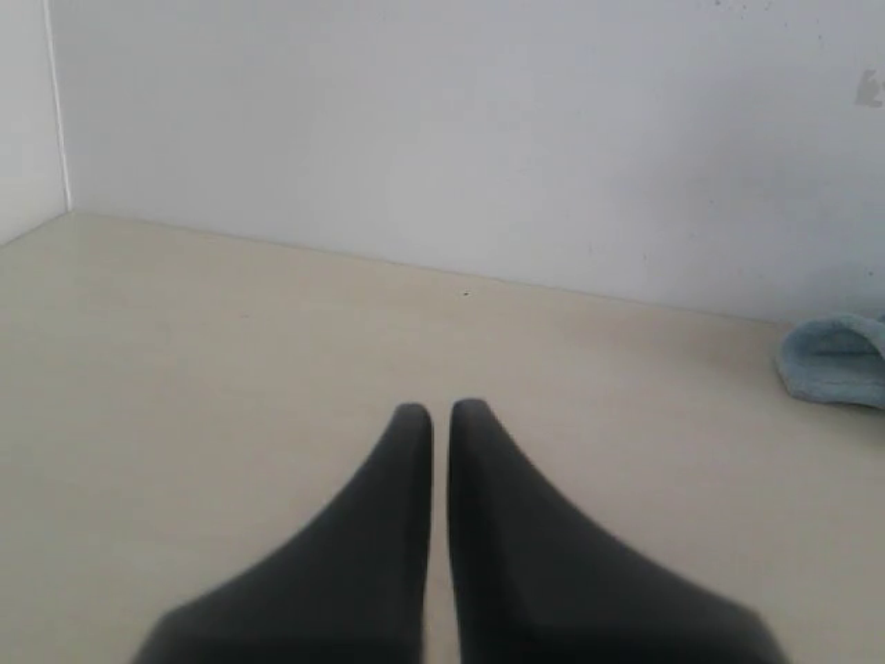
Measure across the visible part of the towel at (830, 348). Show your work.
Physical span ≈ 7.5 cm
Endpoints: (830, 317), (830, 403)
Apparent span = 403 − 317 = 86 px
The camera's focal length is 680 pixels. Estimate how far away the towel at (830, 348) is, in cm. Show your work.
Distance = focal length × physical span ÷ apparent span = 680 × 7.5 ÷ 86 = 59.3 cm
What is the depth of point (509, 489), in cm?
8.5
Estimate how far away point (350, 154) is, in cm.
65.3
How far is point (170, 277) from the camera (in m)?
0.615
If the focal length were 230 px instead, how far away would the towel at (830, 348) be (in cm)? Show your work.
Distance = focal length × physical span ÷ apparent span = 230 × 7.5 ÷ 86 = 20.1 cm
